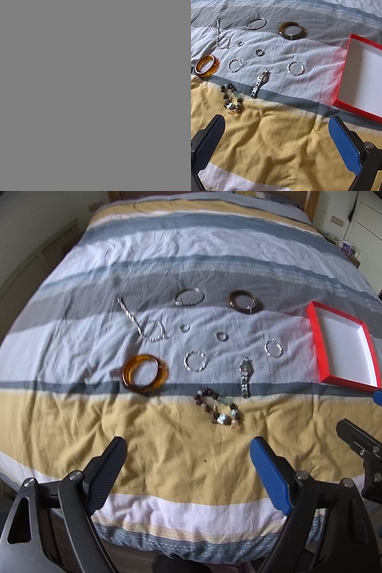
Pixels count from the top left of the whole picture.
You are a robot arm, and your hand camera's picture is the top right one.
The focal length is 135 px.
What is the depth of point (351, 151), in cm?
7.1
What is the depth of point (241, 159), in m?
0.223
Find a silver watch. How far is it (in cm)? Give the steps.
Position in the image: (260, 80)
Endpoints: (251, 97), (268, 70)
Apparent span = √((268 - 251)² + (97 - 70)²) = 32 px
True span ≈ 7.7 cm
Depth = focal length × true span / apparent span = 135 × 7.7 / 32 = 32.5 cm
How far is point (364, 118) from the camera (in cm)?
24.2
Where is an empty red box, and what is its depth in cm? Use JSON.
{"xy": [376, 79], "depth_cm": 27.9}
